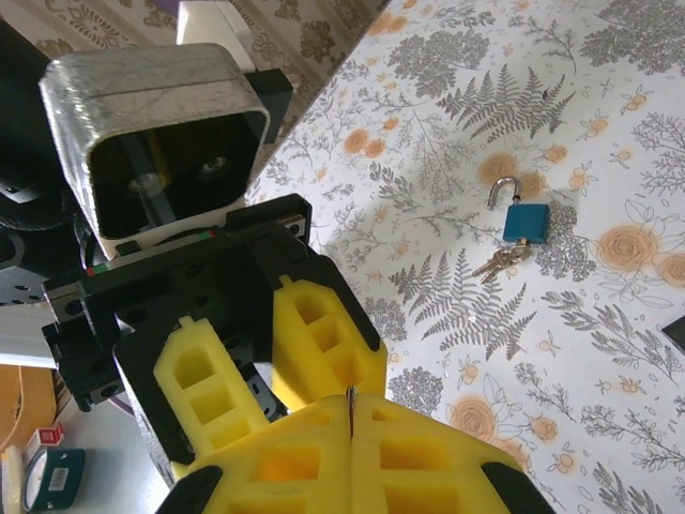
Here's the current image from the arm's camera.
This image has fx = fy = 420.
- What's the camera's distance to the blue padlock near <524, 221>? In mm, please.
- Roughly 386 millimetres
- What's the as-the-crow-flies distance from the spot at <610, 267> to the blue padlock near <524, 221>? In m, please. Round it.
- Roughly 0.08 metres
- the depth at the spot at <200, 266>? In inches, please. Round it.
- Roughly 5 inches
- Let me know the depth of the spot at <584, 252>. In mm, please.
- Roughly 360 millimetres
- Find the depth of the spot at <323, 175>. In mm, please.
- Roughly 598 millimetres
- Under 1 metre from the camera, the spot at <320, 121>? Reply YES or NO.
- YES
